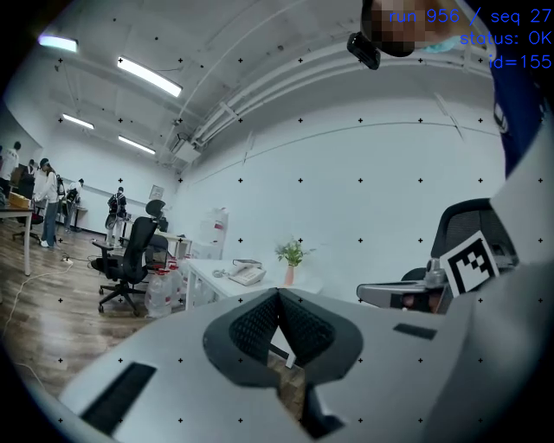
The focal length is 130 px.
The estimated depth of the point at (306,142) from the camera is 1216 millimeters.
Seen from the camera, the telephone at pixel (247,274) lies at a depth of 753 millimeters.
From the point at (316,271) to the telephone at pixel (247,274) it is 504 millimeters.
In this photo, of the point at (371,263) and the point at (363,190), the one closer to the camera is the point at (371,263).
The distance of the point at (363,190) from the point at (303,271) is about 753 millimeters.
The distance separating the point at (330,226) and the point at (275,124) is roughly 1655 millimeters.
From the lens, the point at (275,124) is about 1620 millimeters away.
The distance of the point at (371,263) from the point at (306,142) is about 1245 millimeters.
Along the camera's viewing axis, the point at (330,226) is 921 millimeters out.
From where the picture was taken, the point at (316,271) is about 912 millimeters away.
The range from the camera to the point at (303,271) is 970 millimeters.
